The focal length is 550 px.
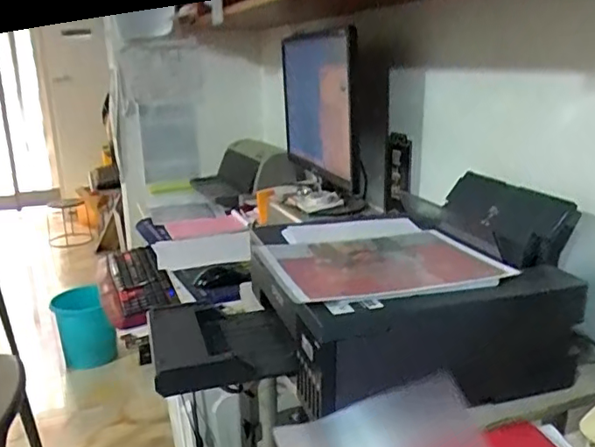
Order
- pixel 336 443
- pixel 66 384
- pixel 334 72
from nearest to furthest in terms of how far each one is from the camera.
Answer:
pixel 336 443, pixel 334 72, pixel 66 384

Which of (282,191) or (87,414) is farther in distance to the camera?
(87,414)

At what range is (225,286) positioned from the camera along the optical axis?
1193 mm

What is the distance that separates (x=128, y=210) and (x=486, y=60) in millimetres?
1550

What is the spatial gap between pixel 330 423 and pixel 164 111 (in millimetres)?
1947

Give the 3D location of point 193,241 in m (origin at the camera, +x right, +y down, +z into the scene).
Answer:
(-0.300, 0.052, 1.605)

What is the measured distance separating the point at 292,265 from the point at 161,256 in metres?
0.903

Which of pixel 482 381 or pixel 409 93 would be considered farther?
pixel 409 93

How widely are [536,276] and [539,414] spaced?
176mm

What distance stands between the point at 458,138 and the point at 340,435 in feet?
2.705

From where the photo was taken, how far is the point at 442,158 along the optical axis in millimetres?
1234

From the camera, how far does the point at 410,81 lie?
1227mm

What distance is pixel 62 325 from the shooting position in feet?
8.026

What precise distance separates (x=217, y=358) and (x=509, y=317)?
0.373m

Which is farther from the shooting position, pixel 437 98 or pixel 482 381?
pixel 437 98

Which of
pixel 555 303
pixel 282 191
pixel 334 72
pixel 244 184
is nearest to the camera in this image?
pixel 555 303

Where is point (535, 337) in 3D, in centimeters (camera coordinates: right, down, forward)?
(30.2, 14.5, 70.3)

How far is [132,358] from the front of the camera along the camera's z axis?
7.745 feet

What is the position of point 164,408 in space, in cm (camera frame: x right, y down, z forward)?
(-48.1, 67.1, 201.0)

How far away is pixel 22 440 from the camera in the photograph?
1.937 meters

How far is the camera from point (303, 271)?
2.464ft

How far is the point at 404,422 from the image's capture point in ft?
1.928

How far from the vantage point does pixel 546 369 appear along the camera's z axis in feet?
2.361
